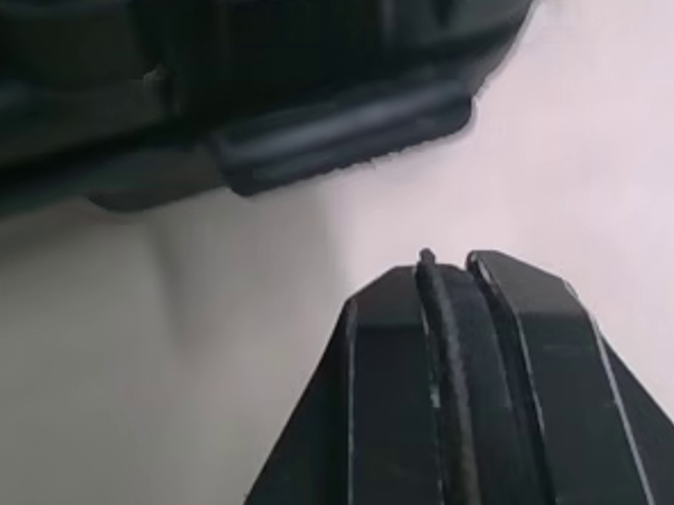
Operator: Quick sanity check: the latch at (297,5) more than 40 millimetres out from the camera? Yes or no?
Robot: yes
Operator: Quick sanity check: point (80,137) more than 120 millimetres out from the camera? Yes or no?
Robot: no
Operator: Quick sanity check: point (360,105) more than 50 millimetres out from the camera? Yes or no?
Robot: yes
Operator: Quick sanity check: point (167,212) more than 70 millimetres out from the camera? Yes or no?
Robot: yes
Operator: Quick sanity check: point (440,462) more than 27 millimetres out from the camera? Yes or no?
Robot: yes
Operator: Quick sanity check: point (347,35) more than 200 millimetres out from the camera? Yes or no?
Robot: no
